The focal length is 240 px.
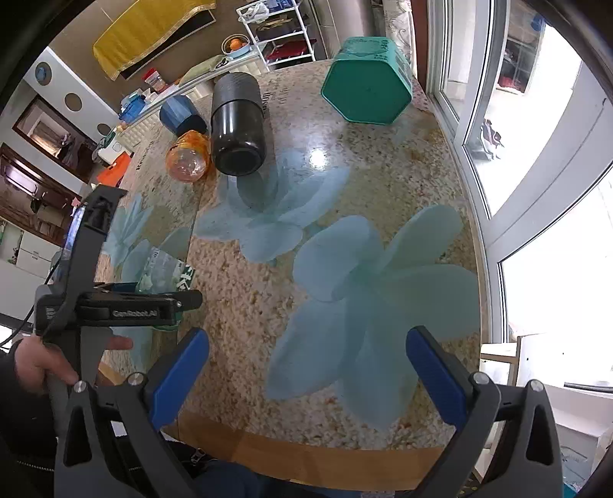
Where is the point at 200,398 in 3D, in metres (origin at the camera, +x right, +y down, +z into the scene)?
(-0.123, 0.157, 0.214)

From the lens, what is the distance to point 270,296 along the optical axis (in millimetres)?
228

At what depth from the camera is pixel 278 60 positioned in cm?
109.7

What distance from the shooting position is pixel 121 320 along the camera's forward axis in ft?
0.412

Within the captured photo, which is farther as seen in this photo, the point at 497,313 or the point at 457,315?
the point at 497,313

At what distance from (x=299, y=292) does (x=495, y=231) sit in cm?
88.3

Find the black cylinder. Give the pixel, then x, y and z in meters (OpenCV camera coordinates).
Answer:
(238, 122), at (-0.083, -0.161, 0.231)

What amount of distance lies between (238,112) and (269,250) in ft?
0.576

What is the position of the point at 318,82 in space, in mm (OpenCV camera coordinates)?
(15, -300, 314)

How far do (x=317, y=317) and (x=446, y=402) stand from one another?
0.492ft

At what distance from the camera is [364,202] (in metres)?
0.230

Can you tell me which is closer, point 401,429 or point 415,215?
point 401,429

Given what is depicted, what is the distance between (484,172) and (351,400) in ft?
4.205

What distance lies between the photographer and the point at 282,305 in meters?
0.221

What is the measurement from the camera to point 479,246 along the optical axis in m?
0.827

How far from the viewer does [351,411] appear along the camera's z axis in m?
0.176

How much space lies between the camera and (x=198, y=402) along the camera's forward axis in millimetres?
213

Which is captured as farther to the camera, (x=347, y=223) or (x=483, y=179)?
(x=483, y=179)
